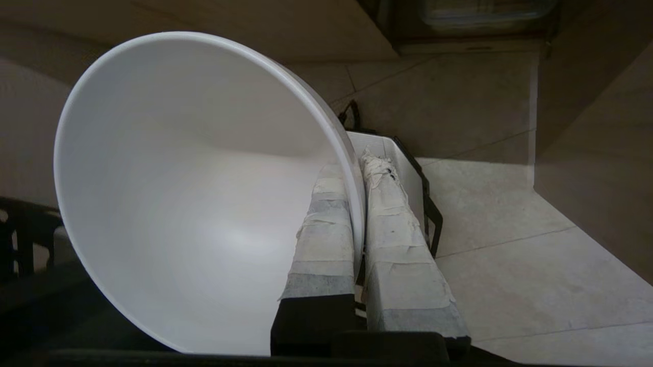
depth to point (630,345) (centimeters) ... 104.3
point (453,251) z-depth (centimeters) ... 119.8
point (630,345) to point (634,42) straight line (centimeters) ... 106.8
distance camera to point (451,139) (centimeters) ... 112.9
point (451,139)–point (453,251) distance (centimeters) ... 40.7
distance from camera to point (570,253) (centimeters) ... 106.0
